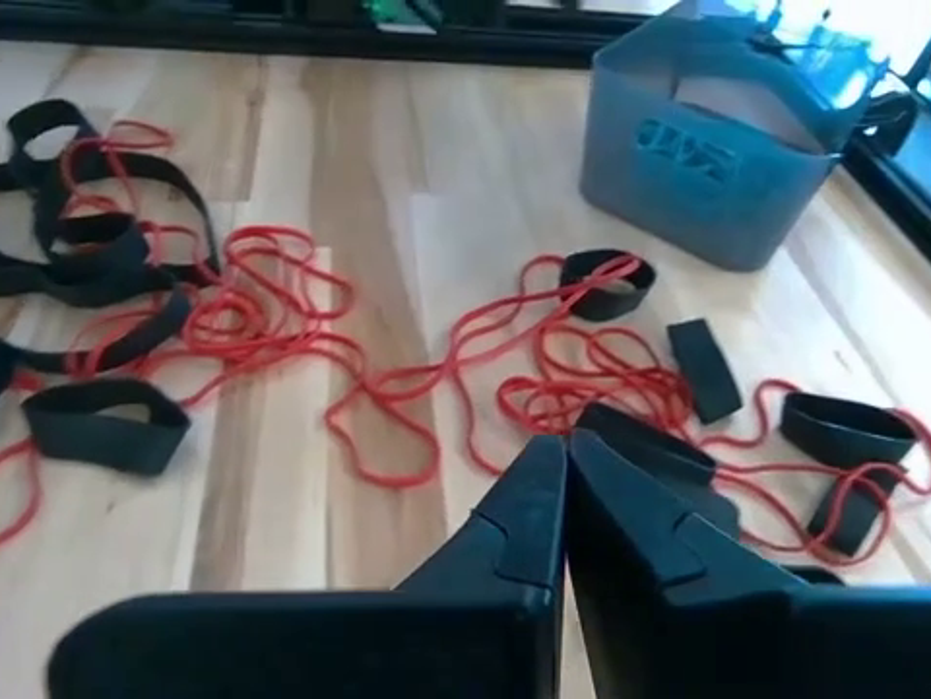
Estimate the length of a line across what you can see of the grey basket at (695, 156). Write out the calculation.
Real span ≈ 14.0 cm
Opposite edges: (597, 58), (828, 171)
Span in pixels = √((828 - 597)² + (171 - 58)²) = 257 px
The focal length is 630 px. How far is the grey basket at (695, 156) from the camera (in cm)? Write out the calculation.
Distance from the camera = focal length · real span / span in pixels = 630 · 14.0 / 257 = 34.3 cm
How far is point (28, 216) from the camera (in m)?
0.311
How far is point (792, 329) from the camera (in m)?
0.334
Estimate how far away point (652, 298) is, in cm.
33.5
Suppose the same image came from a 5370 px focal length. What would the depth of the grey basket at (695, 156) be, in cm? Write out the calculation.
Distance from the camera = focal length · real span / span in pixels = 5370 · 14.0 / 257 = 292.5 cm
